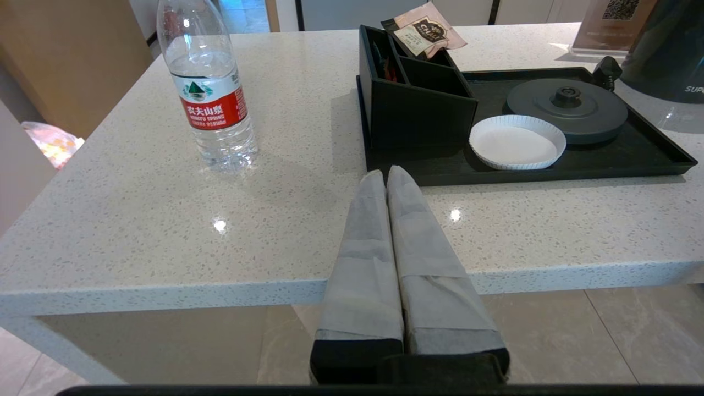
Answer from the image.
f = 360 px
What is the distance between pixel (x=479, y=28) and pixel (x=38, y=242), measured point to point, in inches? 31.2 inches
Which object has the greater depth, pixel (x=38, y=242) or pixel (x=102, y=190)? Pixel (x=102, y=190)
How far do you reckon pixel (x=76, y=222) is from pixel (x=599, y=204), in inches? 21.0 inches
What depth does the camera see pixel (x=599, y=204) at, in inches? 14.1 inches
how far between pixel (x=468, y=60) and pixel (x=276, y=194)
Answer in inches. 17.3 inches
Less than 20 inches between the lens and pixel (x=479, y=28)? No
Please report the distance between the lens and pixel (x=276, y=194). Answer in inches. 15.0 inches
